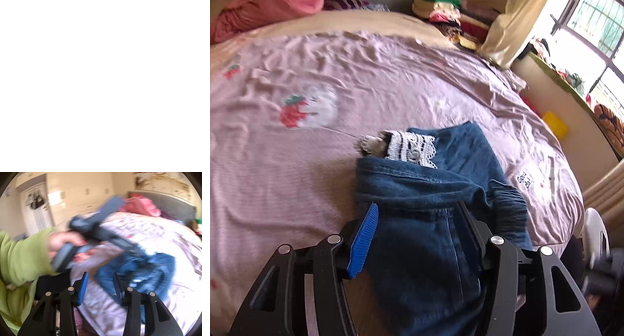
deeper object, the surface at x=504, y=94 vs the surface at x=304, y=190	The surface at x=504, y=94
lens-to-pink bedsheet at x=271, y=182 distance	13.7 centimetres
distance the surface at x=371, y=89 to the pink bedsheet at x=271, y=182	21.0 centimetres
